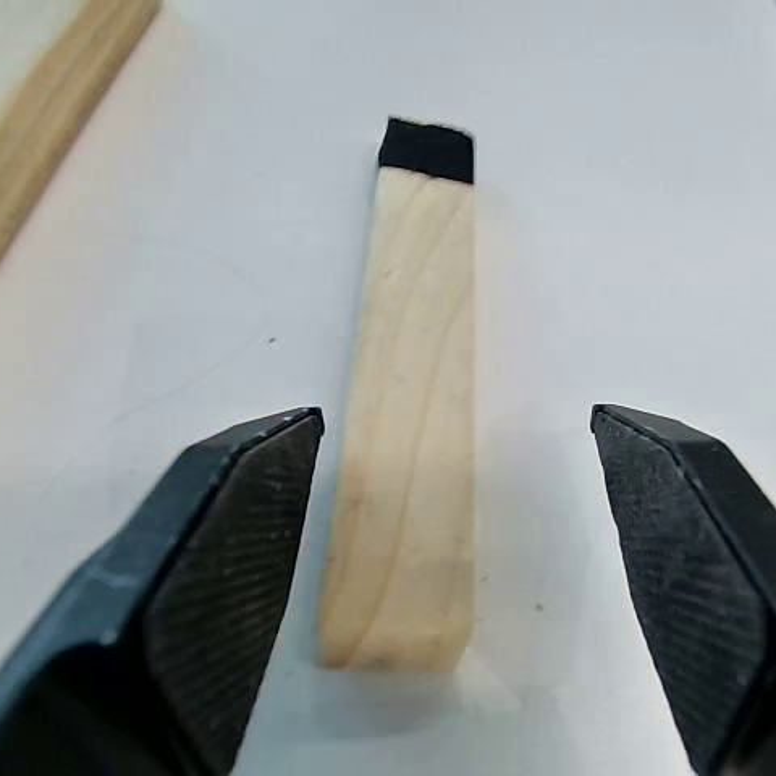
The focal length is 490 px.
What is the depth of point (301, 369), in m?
0.115
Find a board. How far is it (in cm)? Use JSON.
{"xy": [395, 607], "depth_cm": 8.7}
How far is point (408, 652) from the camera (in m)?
0.087
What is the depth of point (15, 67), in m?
0.130
